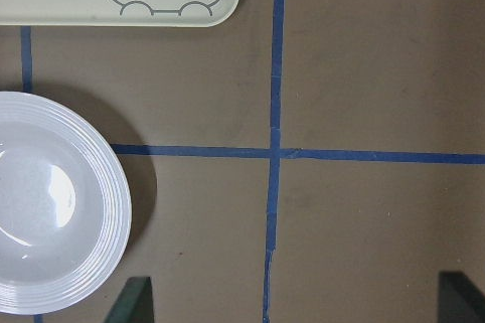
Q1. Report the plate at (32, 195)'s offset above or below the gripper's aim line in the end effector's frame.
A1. Down: 5.2 cm.

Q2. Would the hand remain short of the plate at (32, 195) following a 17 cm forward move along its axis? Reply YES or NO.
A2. YES.

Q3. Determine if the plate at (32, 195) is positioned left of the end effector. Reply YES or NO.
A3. YES.

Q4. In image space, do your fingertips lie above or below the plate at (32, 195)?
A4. Below.

